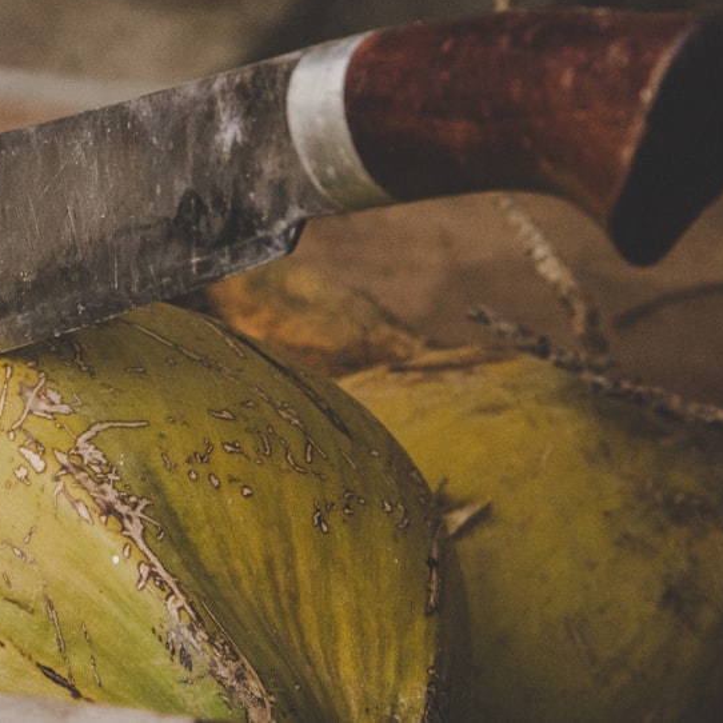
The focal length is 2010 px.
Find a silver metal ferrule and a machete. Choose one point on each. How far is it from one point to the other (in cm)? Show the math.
Silver metal ferrule: pixel (330, 127), depth ≈ 50.0 cm
Machete: pixel (328, 156), depth ≈ 50.2 cm
Difference in the image plane ≈ 0.7 cm
Depth difference = 50.2 - 50.0 = 0.2 cm
Distance = √(difference in the image plane² + depth difference²) = √(0.7² + 0.2²) = 0.7 cm
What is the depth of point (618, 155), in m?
0.44
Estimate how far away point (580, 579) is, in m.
0.72
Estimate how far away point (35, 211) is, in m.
0.59
